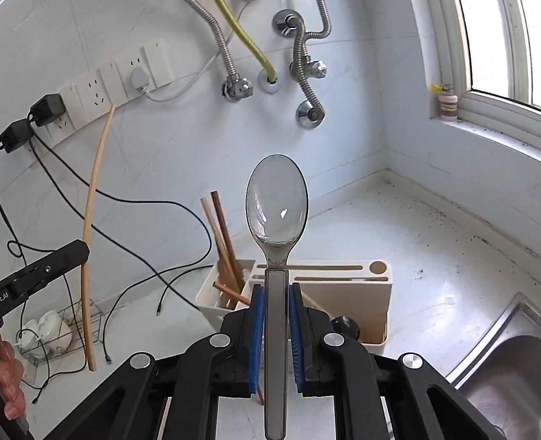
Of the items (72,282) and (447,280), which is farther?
(72,282)

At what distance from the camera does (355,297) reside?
0.25m

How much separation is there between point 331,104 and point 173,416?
0.59 meters

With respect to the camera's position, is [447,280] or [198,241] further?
[198,241]

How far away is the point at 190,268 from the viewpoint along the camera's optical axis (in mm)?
578

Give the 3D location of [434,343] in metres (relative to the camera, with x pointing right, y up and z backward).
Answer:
(0.246, -0.184, -0.297)

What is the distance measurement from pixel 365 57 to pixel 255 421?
74.2 cm

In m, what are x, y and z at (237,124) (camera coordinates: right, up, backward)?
(-0.064, 0.187, -0.476)

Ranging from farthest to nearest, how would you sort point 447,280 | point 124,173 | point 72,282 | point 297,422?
point 72,282 → point 124,173 → point 447,280 → point 297,422

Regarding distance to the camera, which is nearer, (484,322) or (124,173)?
(484,322)

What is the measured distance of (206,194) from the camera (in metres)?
0.52

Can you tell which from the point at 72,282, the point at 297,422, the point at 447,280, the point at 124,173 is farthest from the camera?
the point at 72,282

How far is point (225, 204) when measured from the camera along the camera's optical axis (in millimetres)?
548

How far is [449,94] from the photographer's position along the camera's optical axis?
395 millimetres

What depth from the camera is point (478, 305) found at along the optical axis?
0.31m

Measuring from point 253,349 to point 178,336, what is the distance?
1.438 feet

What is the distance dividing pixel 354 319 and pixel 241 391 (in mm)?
232

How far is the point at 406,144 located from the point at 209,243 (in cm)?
53.6

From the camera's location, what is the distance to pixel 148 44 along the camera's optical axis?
33.2cm

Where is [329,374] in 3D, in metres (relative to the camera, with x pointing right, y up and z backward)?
(0.018, -0.047, -0.066)

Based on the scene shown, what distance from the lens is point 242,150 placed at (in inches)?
19.91

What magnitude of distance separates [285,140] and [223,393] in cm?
51.8

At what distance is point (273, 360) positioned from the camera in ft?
0.36
